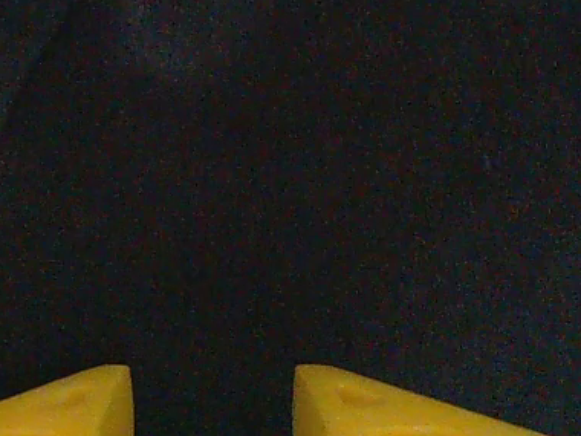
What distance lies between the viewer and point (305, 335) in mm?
100

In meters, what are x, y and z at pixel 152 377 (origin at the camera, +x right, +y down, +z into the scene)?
(-0.022, 0.026, 0.097)

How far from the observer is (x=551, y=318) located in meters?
0.112

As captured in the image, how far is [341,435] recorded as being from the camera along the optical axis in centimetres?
7.1

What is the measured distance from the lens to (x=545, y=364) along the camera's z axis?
0.380 feet

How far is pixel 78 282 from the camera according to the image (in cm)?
8.8

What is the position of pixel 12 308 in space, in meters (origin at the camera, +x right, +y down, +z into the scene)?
(-0.041, 0.014, 0.086)

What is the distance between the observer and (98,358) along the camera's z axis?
3.65 inches

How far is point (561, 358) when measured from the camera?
11.6 cm

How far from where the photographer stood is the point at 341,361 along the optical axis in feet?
0.335

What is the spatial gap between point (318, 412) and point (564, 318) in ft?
0.186

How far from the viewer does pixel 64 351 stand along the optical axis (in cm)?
9.0

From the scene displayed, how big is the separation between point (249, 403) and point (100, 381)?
0.029 metres

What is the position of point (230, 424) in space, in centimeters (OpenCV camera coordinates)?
(-1.0, 3.4, 10.2)

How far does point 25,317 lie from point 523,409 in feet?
0.290
